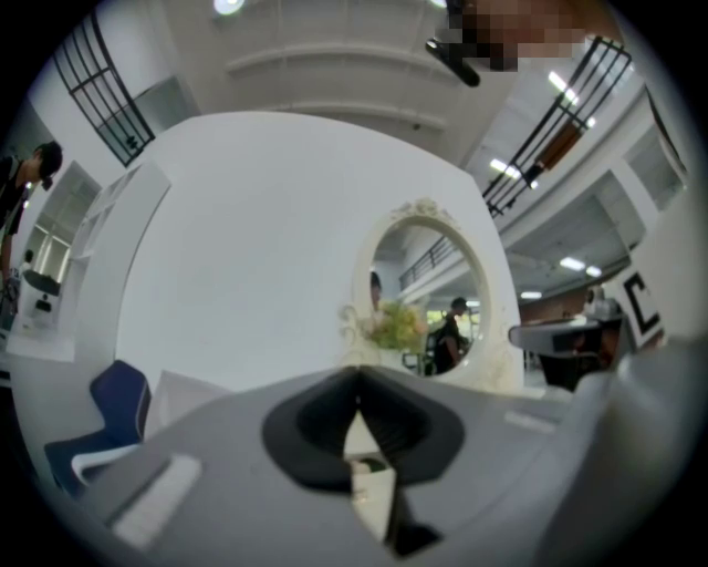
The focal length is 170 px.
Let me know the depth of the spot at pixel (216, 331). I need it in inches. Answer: The z-distance from the camera to the spot at pixel (216, 331) is 18.0 inches.
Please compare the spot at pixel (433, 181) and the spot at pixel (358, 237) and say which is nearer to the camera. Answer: Comparing the spot at pixel (433, 181) and the spot at pixel (358, 237), the smaller distance from the camera belongs to the spot at pixel (358, 237).
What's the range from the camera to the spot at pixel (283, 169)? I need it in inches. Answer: Along the camera's viewing axis, the spot at pixel (283, 169) is 27.6 inches out.
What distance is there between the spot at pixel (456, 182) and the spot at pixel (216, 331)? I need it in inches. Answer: The straight-line distance between the spot at pixel (456, 182) and the spot at pixel (216, 331) is 52.3 inches.
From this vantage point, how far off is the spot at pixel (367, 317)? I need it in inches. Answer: The spot at pixel (367, 317) appears at a camera distance of 16.7 inches.
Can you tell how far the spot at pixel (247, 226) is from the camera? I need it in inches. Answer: The spot at pixel (247, 226) sits 23.1 inches from the camera.
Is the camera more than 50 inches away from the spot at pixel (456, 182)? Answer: No
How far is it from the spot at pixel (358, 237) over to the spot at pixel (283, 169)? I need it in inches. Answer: The actual distance between the spot at pixel (358, 237) and the spot at pixel (283, 169) is close to 21.8 inches.
